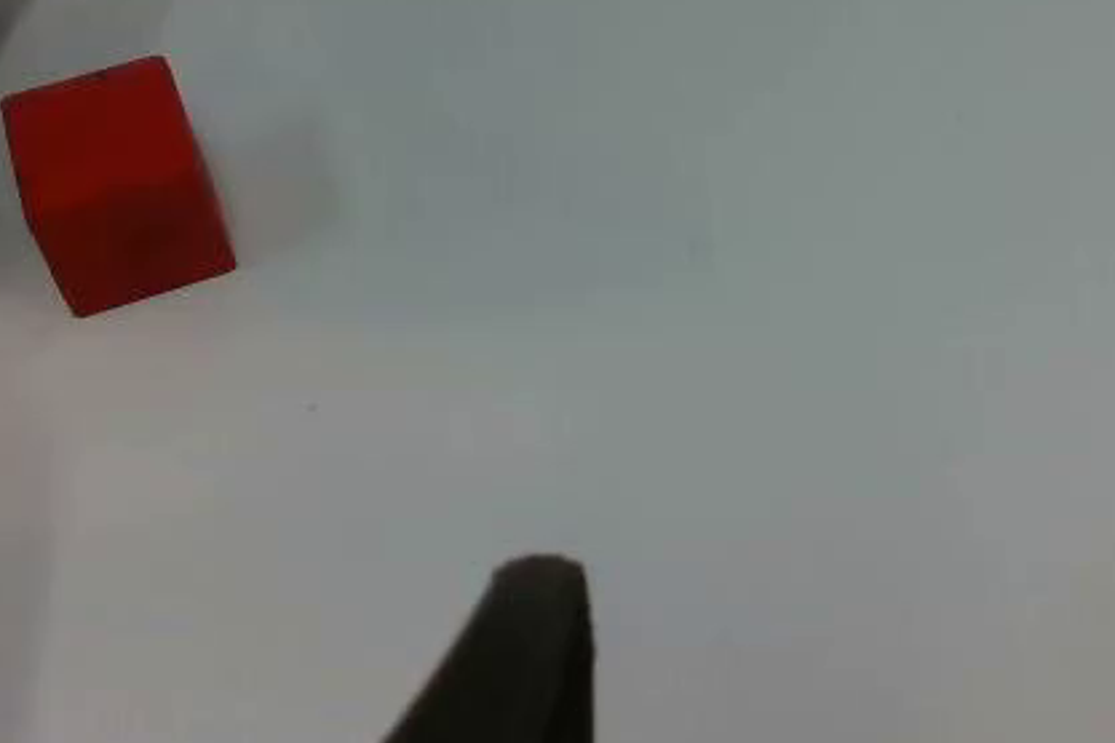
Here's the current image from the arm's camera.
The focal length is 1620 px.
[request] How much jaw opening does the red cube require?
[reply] Roughly 4.9 cm
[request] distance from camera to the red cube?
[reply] Roughly 45.6 cm
